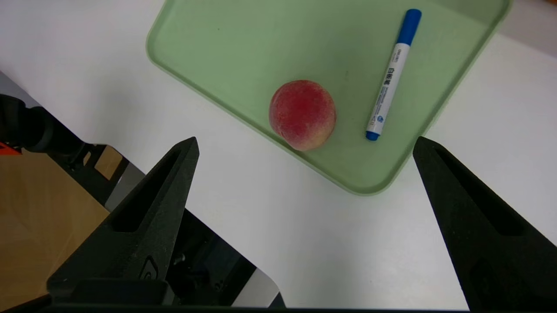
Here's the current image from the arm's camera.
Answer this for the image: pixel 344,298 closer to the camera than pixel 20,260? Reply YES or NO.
YES.

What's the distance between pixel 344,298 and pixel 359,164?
0.16 metres.

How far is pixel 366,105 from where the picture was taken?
0.32 metres.

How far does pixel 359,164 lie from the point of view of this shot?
0.32 metres.

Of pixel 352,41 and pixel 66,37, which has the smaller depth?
Pixel 352,41.

